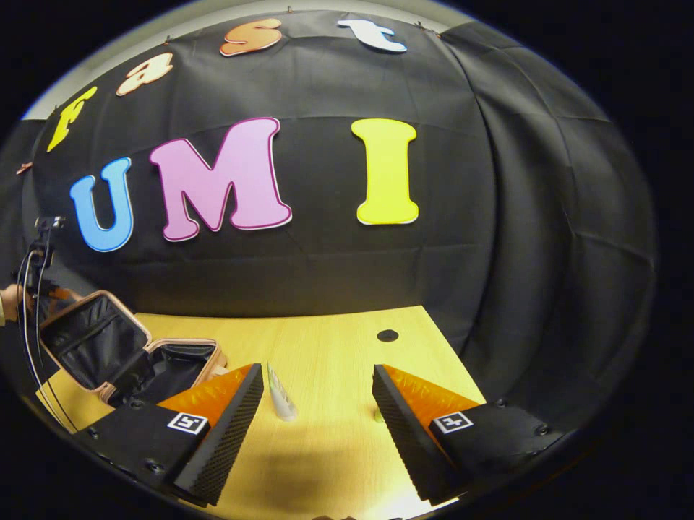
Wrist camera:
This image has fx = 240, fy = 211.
3D dist pixel (x=406, y=298) to pixel (x=401, y=194) (metres): 0.342
farther of pixel (x=294, y=297) and pixel (x=207, y=191): pixel (x=294, y=297)
pixel (x=436, y=175) to pixel (x=378, y=113) straight line (metres): 0.235
pixel (x=165, y=345) observed depth (metres): 0.421
